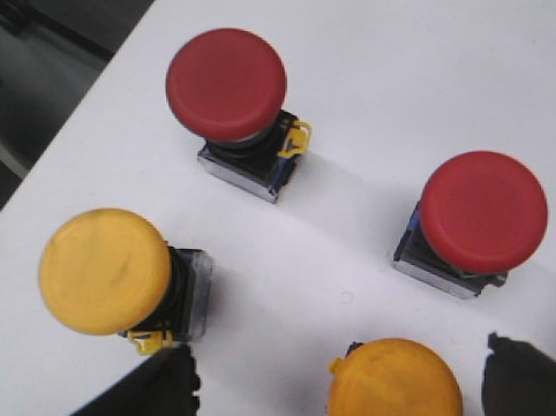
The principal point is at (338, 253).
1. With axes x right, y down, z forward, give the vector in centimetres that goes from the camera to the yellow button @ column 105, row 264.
(-6.8, 0.3, 16.8)
